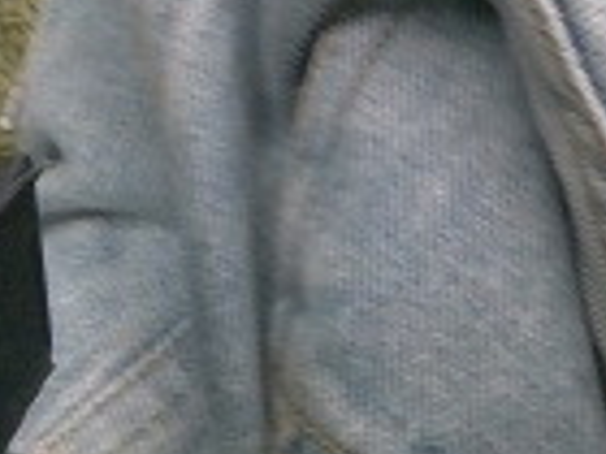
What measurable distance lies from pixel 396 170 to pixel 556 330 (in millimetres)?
25

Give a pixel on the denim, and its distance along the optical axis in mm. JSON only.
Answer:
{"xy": [443, 274], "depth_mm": 106}

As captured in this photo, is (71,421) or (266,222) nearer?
(266,222)

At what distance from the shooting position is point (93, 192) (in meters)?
0.155

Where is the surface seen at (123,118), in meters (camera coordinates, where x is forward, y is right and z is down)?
(0.149, -0.028, -0.017)

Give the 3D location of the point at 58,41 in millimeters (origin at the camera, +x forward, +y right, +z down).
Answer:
(158, -41, -32)

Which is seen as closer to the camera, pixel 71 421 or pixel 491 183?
pixel 491 183

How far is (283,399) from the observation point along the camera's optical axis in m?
0.116

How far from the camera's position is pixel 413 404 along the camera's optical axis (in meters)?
0.106

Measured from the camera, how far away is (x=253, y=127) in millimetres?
125

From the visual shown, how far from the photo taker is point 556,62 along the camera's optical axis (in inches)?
3.60

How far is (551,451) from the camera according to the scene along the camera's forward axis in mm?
103

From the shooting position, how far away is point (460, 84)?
107mm

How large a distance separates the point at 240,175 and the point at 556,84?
47 millimetres

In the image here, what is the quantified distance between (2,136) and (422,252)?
4.84 inches

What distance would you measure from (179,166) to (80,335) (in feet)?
0.137

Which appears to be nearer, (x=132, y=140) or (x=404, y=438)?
(x=404, y=438)

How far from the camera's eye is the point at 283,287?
0.395 feet
